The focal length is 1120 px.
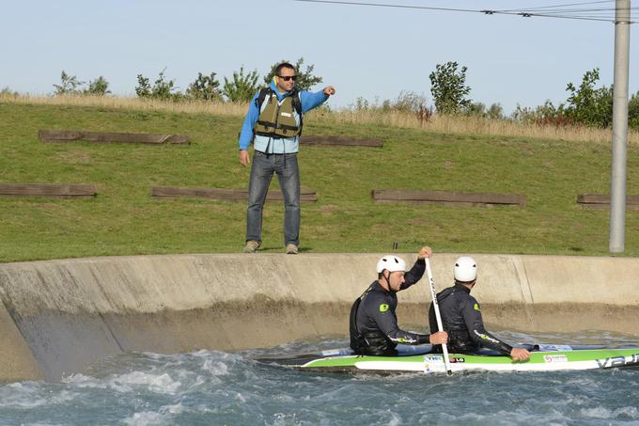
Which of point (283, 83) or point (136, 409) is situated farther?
point (283, 83)

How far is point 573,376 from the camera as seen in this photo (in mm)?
13852

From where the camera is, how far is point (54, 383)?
12.2 metres

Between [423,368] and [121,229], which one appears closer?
[423,368]

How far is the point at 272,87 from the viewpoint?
17312 millimetres

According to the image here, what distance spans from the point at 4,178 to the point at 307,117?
1344 centimetres

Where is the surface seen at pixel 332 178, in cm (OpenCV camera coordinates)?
(32, -89, 2859)

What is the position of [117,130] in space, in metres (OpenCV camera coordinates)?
(-5.81, -2.38, 32.31)

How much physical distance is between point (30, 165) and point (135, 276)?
1305 cm

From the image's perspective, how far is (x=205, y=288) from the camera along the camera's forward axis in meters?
15.7

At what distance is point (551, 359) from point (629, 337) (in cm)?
350

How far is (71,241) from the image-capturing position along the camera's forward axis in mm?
20359

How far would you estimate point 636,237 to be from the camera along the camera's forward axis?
80.6 ft

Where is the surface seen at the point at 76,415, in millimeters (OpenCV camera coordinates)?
(-2400, 1996, 11078)

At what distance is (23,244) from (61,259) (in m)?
3.62

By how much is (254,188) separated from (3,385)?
21.7ft

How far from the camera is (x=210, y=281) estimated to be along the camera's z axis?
1586 cm

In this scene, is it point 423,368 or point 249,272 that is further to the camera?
point 249,272

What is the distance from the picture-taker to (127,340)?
558 inches

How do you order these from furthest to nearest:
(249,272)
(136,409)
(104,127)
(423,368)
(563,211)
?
(104,127), (563,211), (249,272), (423,368), (136,409)

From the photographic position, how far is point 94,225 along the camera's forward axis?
22.5 metres

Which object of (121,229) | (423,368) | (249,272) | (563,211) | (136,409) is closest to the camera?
(136,409)

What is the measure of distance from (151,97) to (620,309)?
32.4 m
